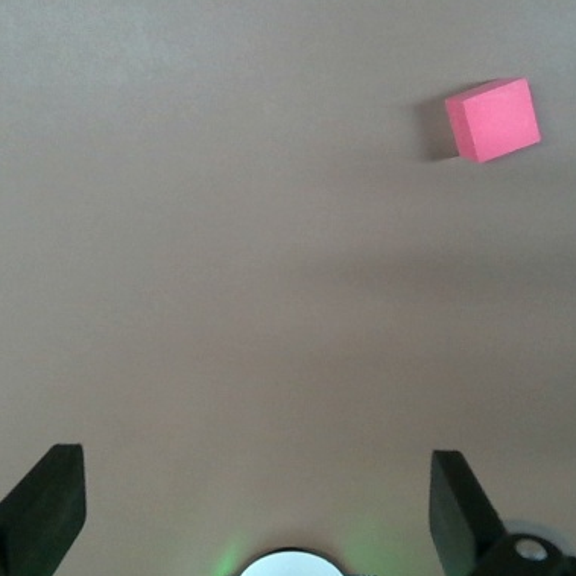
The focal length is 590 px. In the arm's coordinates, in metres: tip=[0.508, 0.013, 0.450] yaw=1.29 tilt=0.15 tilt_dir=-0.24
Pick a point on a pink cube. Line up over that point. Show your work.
Pink cube: pixel (491, 117)
Spot straight below the gripper: (281, 215)
Error right in the image ≈ 0.192 m
Error up in the image ≈ 0.094 m
Image right, in the arm's axes = (cos(yaw), sin(yaw)) = (cos(1.29), sin(1.29)) = (0.277, 0.961)
Image up, in the arm's axes = (-sin(yaw), cos(yaw)) = (-0.961, 0.277)
Move = error right × image right + error up × image up = 0.192 × (0.277, 0.961) + 0.094 × (-0.961, 0.277) = (-0.037, 0.211) m
Goal = tip + move = (0.508, 0.013) + (-0.037, 0.211) = (0.471, 0.224) m
Distance to move = √((-0.037)² + 0.211²) = 0.214 m
Lined up before moving (within 0.02 m)? 0.214 ≥ 0.02, so no
